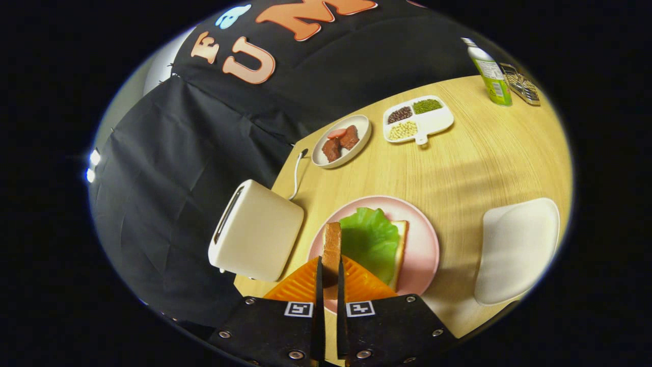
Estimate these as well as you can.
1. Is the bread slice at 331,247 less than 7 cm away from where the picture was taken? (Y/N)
N.
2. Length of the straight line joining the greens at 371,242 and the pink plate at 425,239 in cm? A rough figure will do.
7 cm.
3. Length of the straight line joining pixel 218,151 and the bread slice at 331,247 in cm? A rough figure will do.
109 cm.
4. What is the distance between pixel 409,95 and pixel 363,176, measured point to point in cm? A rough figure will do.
33 cm.
